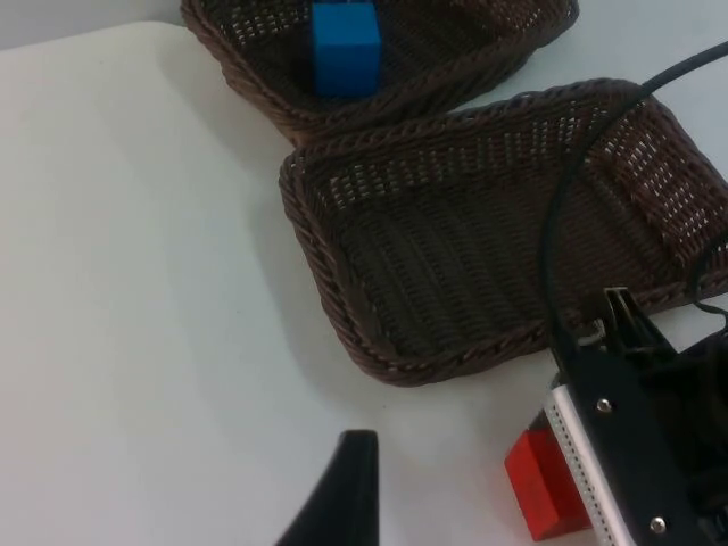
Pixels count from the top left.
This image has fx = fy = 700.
Looking at this photo, what's the depth of the red cube at (546, 481), in centimeters? Answer in JSON.

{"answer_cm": 37.1}

Along the viewing direction, how far away is the spot at pixel (49, 192), in centimeters? Answer in JSON.

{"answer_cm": 52.1}

Which one is less deep in the scene, the spot at pixel (655, 157) or the spot at pixel (393, 388)? Answer in JSON.

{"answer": "spot at pixel (393, 388)"}

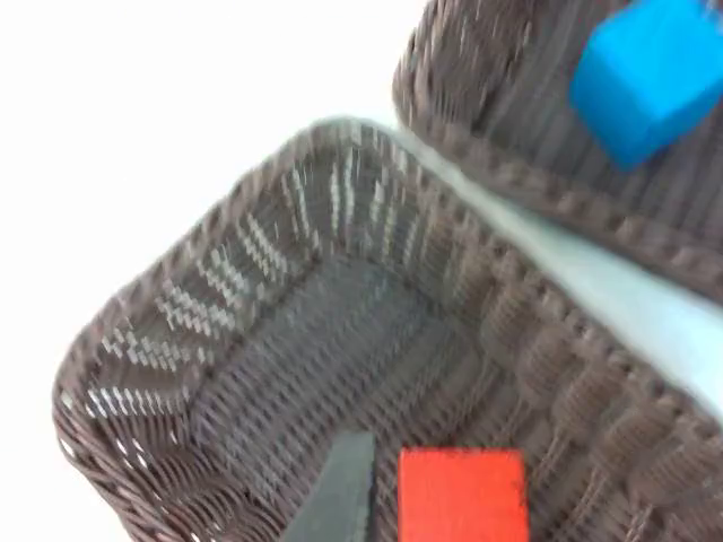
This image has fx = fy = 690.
Looking at this photo, what's the depth of the spot at pixel (460, 184), in centimeters? Answer in JSON.

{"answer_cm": 38.4}

Along the viewing direction, how far away is the red cube at (464, 497), in centimeters? Answer in JSON.

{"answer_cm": 27.8}

Which one is less deep in the scene, the spot at pixel (504, 207) or the spot at pixel (581, 501)? Answer in JSON.

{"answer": "spot at pixel (581, 501)"}

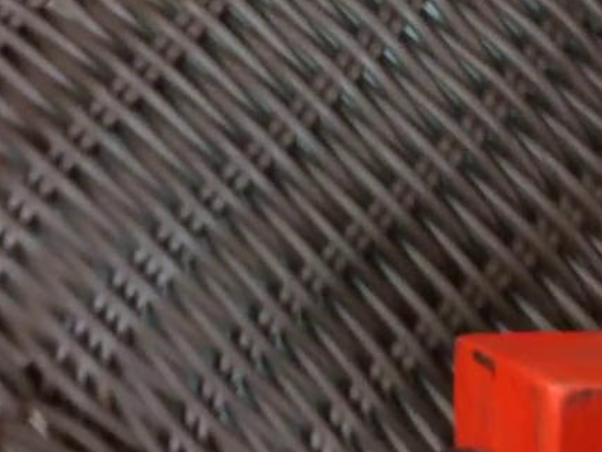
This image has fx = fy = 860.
Looking at this photo, what's the depth of the spot at pixel (40, 397), in centimeters? Answer in JSON.

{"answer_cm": 15.5}

Along the viewing direction, how far away is the spot at pixel (329, 193), in centimeters? Answer in JSON.

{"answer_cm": 15.8}

